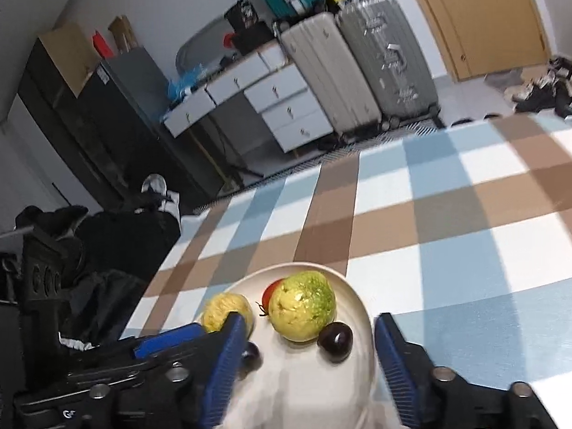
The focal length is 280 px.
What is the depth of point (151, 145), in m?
1.879
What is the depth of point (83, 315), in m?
0.550
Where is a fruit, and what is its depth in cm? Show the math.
Position in the image: (302, 303)
Edges: (271, 322), (333, 291)
Size in the image = sqrt((333 - 271)^2 + (322 - 291)^2) = 69 px
Physical size ≈ 5.1 cm
Distance from the camera = focal length * physical size / size in the image = 280 * 5.1 / 69 = 20.7 cm
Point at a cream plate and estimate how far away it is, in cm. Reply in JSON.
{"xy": [295, 415], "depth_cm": 18.1}
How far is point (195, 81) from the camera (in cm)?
178.8
